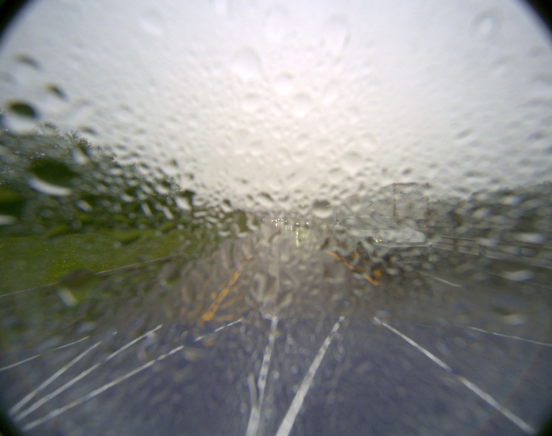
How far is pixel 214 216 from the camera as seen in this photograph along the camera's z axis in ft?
229

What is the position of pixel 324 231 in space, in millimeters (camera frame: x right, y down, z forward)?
(5408, 1291, 22082)

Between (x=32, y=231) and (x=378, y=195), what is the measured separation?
104 ft

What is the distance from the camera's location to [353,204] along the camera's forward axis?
72.4 ft

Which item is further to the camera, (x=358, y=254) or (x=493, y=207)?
(x=493, y=207)

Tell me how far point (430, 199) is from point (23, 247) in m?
24.5

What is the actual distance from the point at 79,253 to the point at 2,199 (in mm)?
17524

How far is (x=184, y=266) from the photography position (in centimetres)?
729

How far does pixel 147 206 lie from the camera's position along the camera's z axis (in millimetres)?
28121

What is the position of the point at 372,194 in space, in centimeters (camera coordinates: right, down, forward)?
(865, -235, 1759)

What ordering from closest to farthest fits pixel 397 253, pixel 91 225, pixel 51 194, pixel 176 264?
pixel 397 253 < pixel 176 264 < pixel 51 194 < pixel 91 225

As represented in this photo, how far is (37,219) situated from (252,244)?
21.4 m

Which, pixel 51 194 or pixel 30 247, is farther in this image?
pixel 51 194

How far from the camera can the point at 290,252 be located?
373 inches

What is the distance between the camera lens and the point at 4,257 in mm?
8560

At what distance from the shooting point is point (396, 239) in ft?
20.2

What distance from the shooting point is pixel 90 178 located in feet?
82.5

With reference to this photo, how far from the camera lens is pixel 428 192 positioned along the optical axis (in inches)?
507

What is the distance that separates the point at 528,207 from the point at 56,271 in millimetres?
51428

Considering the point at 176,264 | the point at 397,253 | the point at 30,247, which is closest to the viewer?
the point at 397,253

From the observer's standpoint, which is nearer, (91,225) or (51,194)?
(51,194)

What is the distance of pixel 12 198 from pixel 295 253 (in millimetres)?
27449

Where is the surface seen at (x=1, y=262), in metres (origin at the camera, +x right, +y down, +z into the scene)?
(-10.88, 1.67, 7.64)
